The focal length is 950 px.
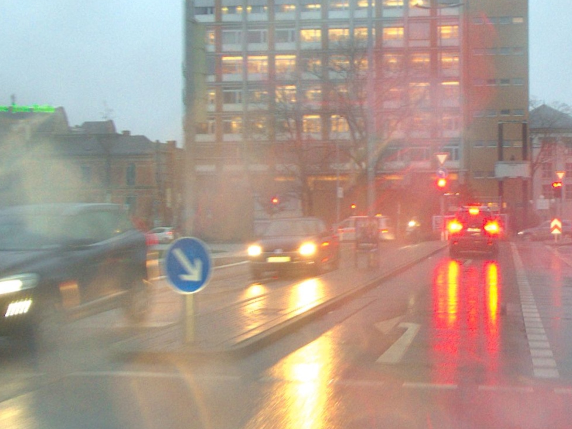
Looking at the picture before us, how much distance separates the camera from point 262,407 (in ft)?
33.9

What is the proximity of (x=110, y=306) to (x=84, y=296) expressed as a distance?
0.30 meters

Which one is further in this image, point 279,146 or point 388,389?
point 279,146

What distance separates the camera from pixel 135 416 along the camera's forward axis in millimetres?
10210

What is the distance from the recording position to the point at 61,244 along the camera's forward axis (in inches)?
405

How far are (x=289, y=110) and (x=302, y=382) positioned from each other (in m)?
2.86

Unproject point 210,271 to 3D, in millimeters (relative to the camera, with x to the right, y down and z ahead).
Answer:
(-818, 588, 10411)

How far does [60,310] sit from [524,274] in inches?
1652

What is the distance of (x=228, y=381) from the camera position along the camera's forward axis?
10.3m

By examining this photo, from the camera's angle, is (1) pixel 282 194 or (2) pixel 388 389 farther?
(1) pixel 282 194

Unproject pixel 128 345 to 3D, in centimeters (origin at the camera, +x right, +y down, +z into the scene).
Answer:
(-167, 133, 1032)

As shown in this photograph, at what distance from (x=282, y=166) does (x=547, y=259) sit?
4118 centimetres

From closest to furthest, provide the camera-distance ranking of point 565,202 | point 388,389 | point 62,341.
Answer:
point 388,389 → point 62,341 → point 565,202

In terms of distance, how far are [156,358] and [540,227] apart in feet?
137

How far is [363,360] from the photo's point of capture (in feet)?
33.8

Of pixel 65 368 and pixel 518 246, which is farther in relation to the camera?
pixel 518 246

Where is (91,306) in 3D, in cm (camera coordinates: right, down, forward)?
(-205, 94, 1033)

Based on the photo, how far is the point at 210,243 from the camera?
10.5 metres

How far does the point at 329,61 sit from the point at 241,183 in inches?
62.8

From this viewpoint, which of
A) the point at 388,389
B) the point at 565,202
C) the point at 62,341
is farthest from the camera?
the point at 565,202

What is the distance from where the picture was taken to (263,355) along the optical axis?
10367mm

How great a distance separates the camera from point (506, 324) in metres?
49.4

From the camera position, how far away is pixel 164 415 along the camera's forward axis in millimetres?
10252
